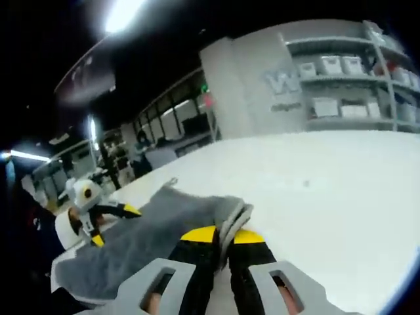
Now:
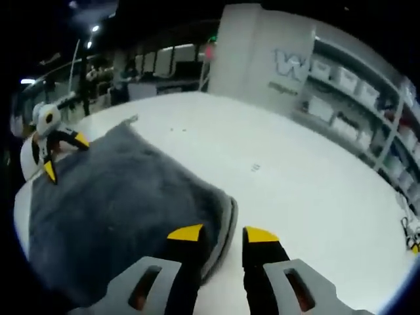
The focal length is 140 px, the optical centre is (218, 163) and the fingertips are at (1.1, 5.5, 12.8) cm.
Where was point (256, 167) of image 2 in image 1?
[306, 183]
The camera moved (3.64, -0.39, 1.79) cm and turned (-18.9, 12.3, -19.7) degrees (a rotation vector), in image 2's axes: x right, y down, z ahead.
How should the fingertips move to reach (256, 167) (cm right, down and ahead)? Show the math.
In image 1: (306, 183)
Lens distortion: too large to triangulate
Estimated depth ≈ 26.5 cm
Right of the camera ≈ 7.3 cm
Down from the camera ≈ 0.9 cm
From the fingertips = (right, down, depth) − fingertips = (7.3, 0.9, 26.5) − (1.1, 5.5, 12.8) = (6.2, -4.6, 13.7) cm
Would the fingertips close on that exact spot? no
